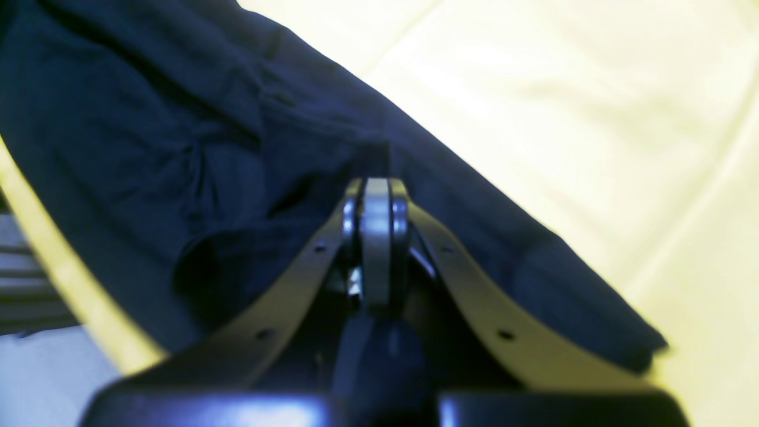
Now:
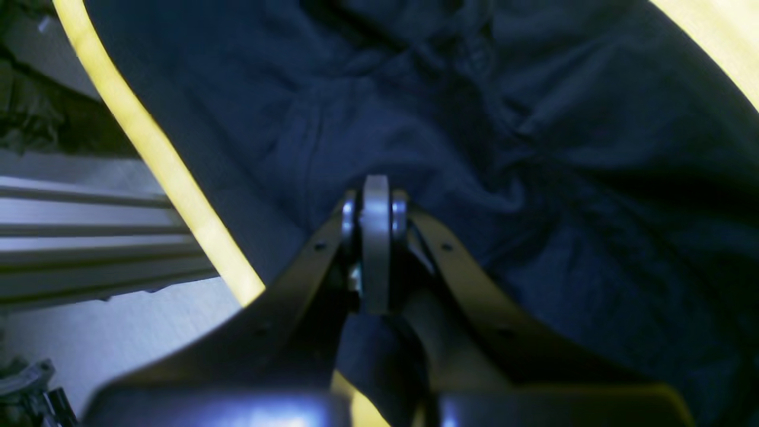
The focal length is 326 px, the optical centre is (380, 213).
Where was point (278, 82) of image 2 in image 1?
[136, 143]
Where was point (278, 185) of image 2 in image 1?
[134, 224]
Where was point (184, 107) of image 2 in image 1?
[47, 163]
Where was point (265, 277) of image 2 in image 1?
[121, 301]
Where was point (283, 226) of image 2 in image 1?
[138, 257]
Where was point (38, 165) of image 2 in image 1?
out of view
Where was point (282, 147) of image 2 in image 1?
[138, 193]
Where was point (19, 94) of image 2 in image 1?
out of view
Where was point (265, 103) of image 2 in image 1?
[124, 159]
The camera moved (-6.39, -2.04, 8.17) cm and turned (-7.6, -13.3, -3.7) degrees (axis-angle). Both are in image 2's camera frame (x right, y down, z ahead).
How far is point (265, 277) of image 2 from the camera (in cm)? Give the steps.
Match in image 1: (121, 301)
Lens distortion: small
Corrected for the turn = (121, 301) rotated by (7.6, 13.3, 3.7) degrees = (228, 235)
Parallax in y = 235 - 277 = -42 px
Pixels from centre = 235 - 213 = 22 px
Depth = (focal length * move down - pixels from centre * move ahead) / parallax = (326 * (-2.04) - 22 * 8.17) / (-42) = (-665.04 - 179.74) / (-42) = -844.78 / (-42) = 20.1 cm
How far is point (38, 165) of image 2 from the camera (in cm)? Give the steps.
Match in image 1: out of view, so can't triangulate
Depth ~ 125.8 cm
